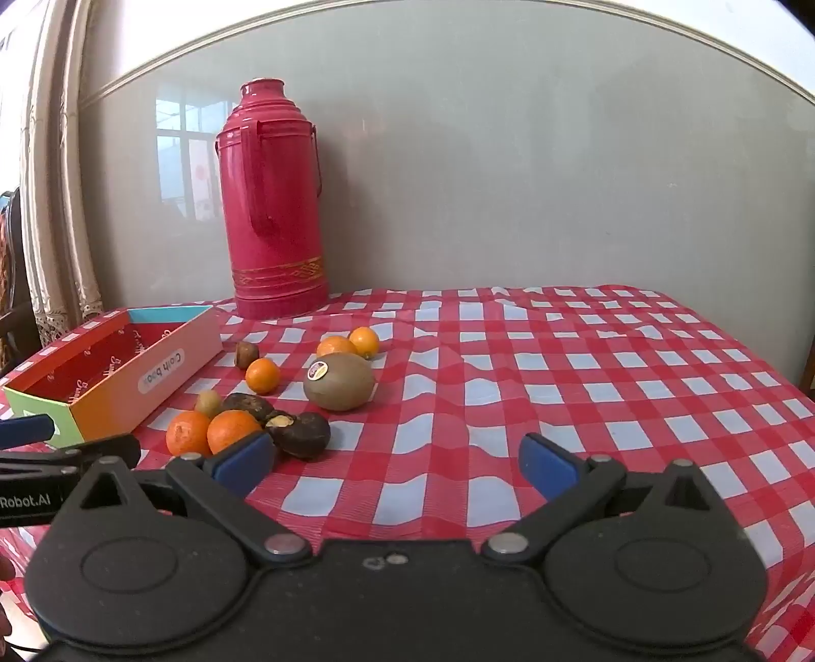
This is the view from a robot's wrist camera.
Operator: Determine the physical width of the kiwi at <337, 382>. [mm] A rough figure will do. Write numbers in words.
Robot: Fifty-six millimetres
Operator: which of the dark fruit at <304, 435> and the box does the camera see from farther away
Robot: The box
